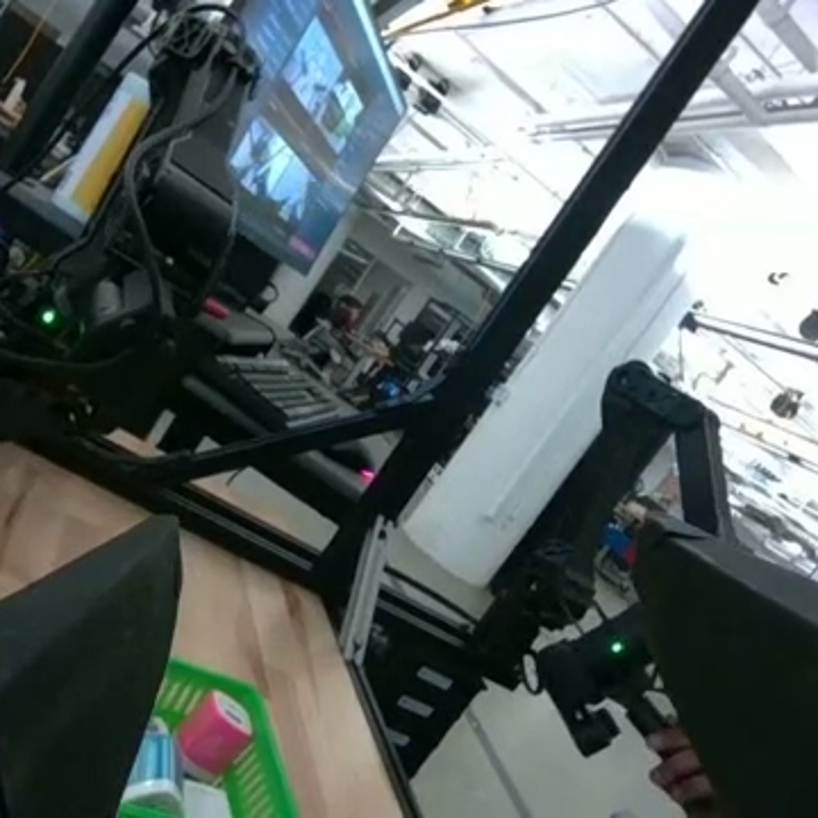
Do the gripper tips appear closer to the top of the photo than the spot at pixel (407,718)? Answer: Yes.
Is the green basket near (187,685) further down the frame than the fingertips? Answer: Yes.
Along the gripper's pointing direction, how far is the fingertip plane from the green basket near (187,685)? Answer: 229 mm.
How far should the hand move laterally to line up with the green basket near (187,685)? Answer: 96 mm left.
